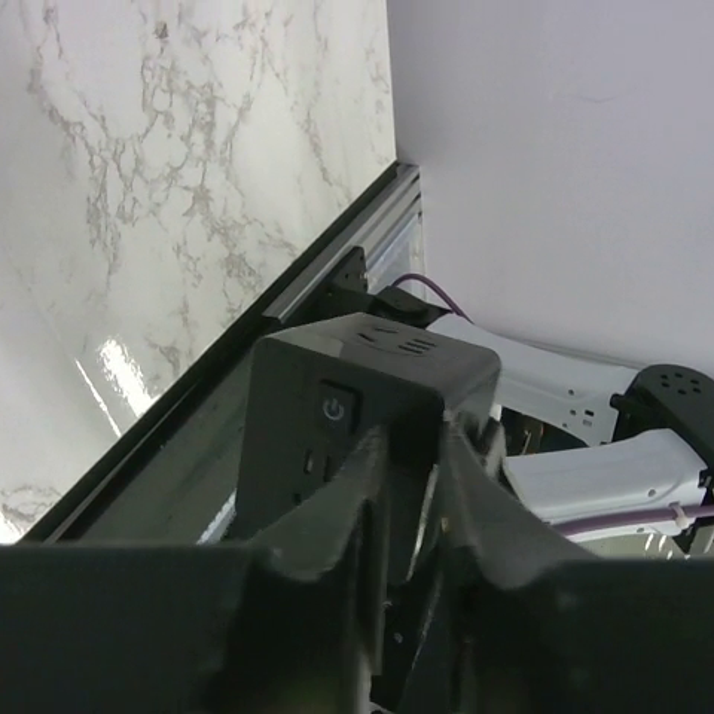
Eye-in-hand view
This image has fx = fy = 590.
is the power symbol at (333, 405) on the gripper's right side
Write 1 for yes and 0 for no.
0
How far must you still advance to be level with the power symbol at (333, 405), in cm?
That'd be 1 cm.
